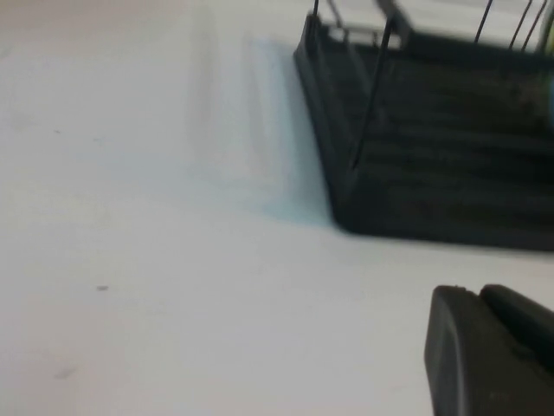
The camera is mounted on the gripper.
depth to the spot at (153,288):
30 centimetres.
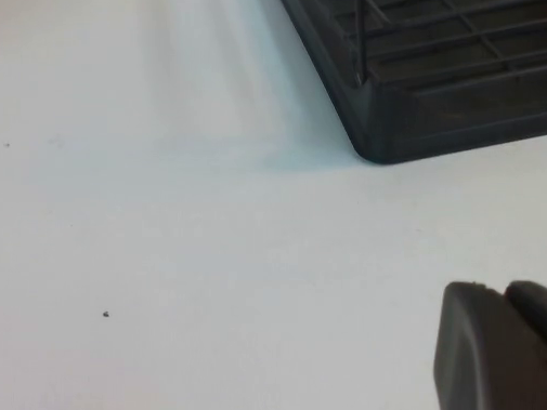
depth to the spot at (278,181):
36 centimetres.
